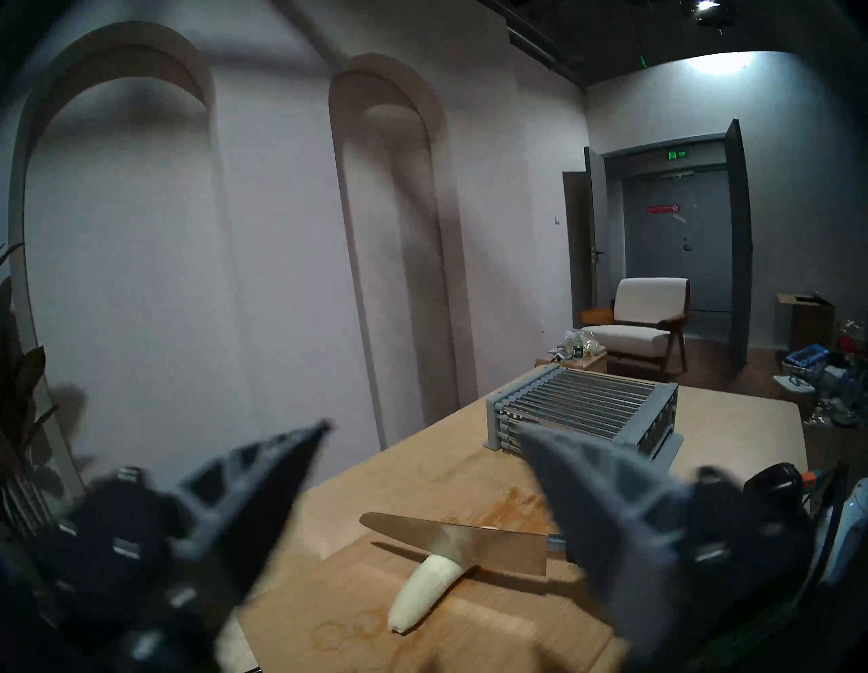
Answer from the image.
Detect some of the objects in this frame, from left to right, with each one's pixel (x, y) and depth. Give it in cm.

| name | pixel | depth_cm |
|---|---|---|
| wooden cutting board | [335, 619] | 25.7 |
| white peeled banana | [436, 574] | 27.2 |
| wooden side table | [598, 363] | 200.8 |
| gray door | [601, 292] | 351.9 |
| gray metal roller rack | [633, 414] | 42.8 |
| white cushioned armchair | [645, 320] | 258.7 |
| gray door | [680, 226] | 462.5 |
| gray door | [741, 244] | 244.1 |

